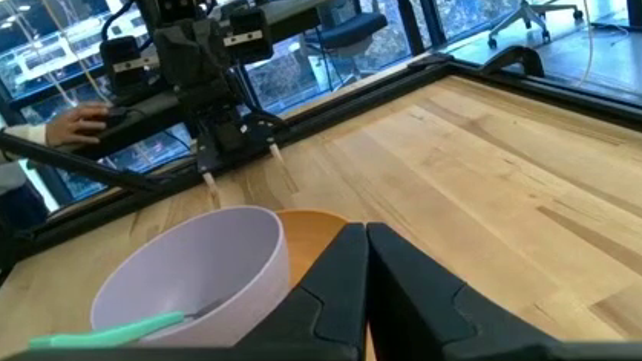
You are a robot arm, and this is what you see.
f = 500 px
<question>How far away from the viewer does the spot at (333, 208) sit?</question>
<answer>about 0.562 meters</answer>
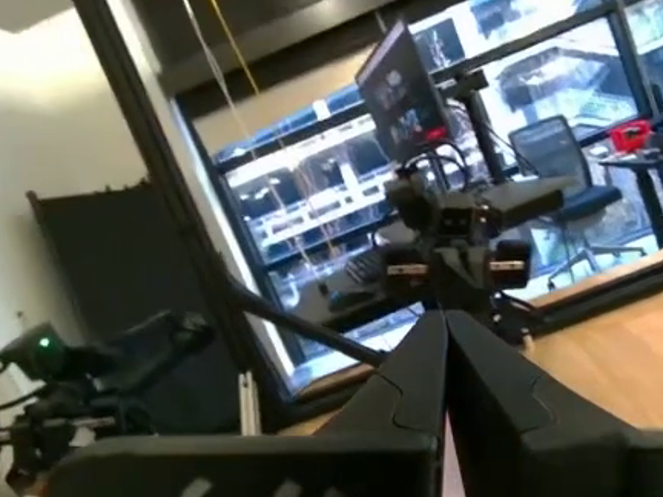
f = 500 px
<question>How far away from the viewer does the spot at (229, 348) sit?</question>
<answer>about 0.821 meters</answer>
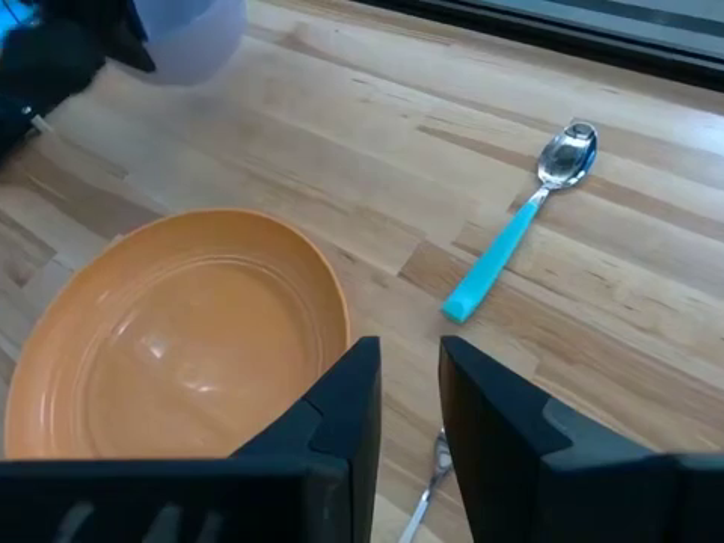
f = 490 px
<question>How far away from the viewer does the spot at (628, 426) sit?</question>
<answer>about 0.297 meters</answer>
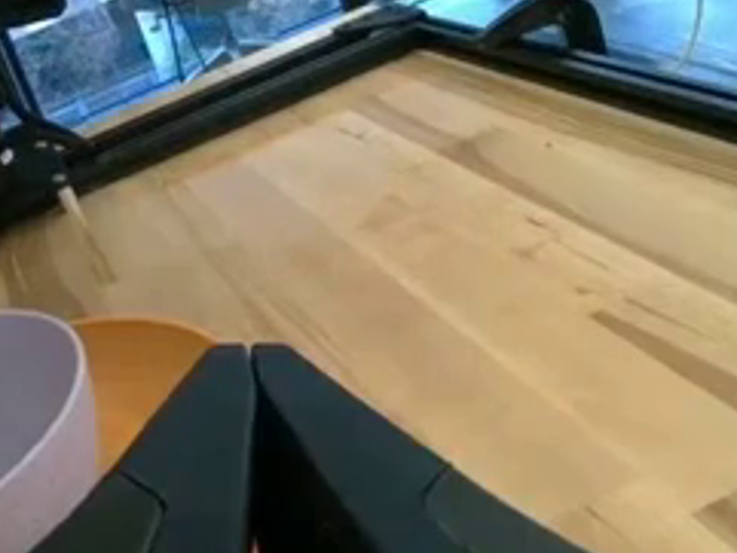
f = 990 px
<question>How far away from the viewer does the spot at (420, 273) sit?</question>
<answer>about 0.532 meters</answer>
